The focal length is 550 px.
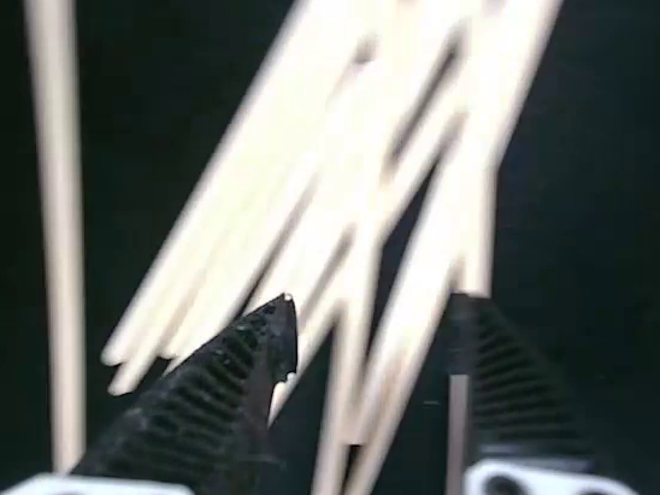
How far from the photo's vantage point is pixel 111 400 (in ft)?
0.503

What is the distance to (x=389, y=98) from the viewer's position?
0.141m

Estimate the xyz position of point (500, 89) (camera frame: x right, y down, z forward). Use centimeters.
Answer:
(4.5, -4.1, 14.2)

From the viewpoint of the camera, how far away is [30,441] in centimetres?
15.5

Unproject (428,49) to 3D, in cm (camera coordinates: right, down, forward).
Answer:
(2.5, -5.0, 13.9)

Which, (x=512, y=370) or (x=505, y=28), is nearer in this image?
(x=512, y=370)

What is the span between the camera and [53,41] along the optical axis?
0.134 meters

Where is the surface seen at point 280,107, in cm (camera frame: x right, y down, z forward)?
(-1.3, -3.6, 14.0)

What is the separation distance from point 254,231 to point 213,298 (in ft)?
0.070

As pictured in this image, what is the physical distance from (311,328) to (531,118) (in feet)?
0.270

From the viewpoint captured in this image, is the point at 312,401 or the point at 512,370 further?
the point at 312,401

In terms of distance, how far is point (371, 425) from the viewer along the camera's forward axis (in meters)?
0.162

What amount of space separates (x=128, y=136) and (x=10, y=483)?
0.104 meters

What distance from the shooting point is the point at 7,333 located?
14.8cm

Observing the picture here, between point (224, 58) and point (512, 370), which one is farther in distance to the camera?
point (224, 58)

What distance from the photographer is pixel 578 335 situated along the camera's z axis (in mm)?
159

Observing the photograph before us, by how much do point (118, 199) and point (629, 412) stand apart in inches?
6.28

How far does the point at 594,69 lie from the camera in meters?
0.143

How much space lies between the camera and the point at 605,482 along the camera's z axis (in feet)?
0.250

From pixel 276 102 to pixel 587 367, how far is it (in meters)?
0.117
